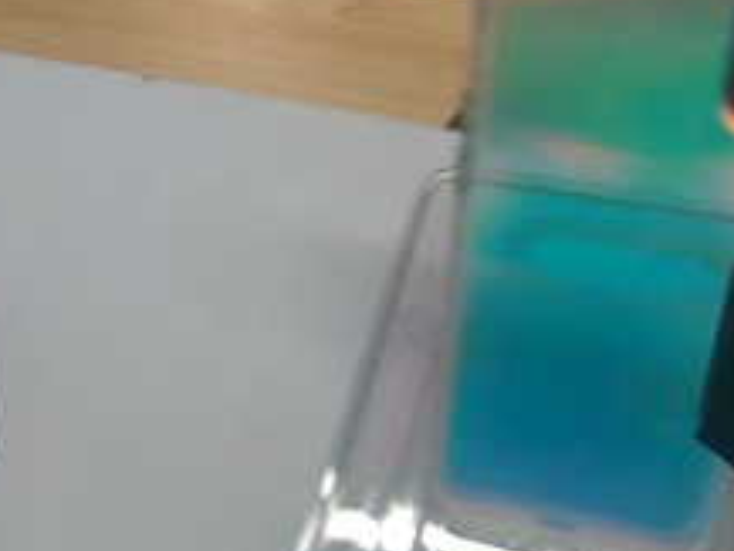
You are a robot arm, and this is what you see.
What's the z-distance of the spot at [143, 549] from the camera, in centimeters?

The spot at [143, 549] sits about 21.3 cm away.

If I'm looking through this camera, how far away is the spot at [580, 11], in centimeters?

That's 15.8 cm.

Report the depth value at the spot at [339, 508]. I need it in centimeters.

Roughly 21.4 cm.

